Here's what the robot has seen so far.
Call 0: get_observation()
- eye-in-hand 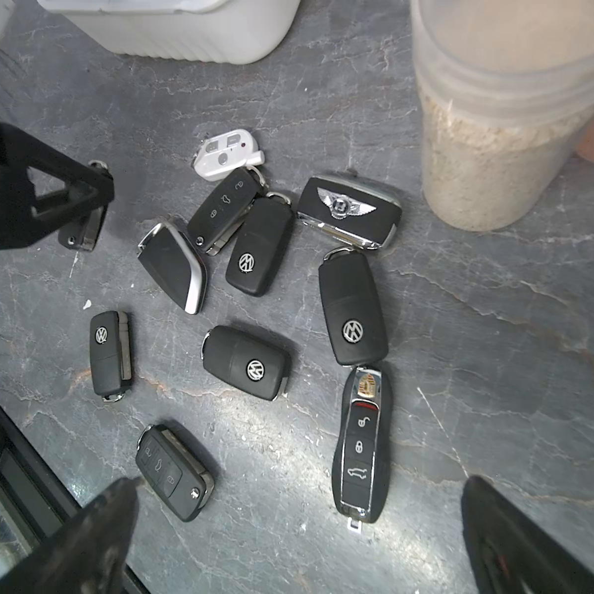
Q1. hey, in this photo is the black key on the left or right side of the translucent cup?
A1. left

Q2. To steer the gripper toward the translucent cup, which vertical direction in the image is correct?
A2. up

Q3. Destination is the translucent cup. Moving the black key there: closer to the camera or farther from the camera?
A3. closer

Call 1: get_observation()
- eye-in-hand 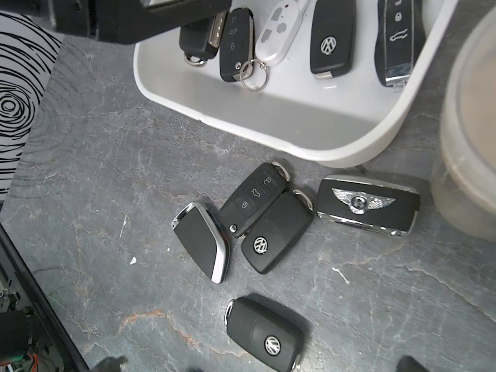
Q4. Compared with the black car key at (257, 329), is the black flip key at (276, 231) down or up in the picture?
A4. up

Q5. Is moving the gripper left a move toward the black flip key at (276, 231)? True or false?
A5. false

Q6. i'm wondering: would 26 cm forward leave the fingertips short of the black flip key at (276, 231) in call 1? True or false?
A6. false

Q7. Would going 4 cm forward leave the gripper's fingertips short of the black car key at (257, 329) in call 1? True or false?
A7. true

